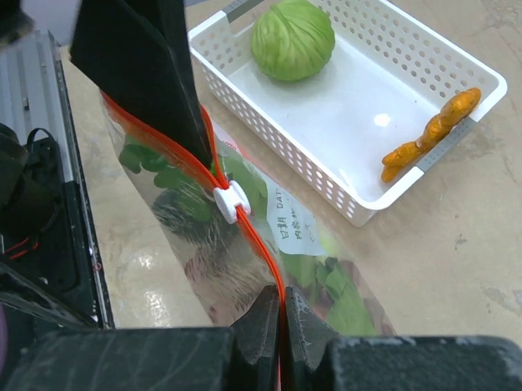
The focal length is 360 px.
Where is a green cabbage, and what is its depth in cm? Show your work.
Position in the image: (293, 30)
Opposite edges: (252, 40), (334, 40)
Span in the image = 334 - 252 = 82 px
Real span: about 9.6 cm
Distance from the camera = focal length * real span / span in the image = 360 * 9.6 / 82 = 42.1 cm
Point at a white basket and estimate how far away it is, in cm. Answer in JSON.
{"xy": [332, 119], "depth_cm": 45.0}
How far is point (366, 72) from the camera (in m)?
0.476
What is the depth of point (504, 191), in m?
0.408
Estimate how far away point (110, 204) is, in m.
0.423
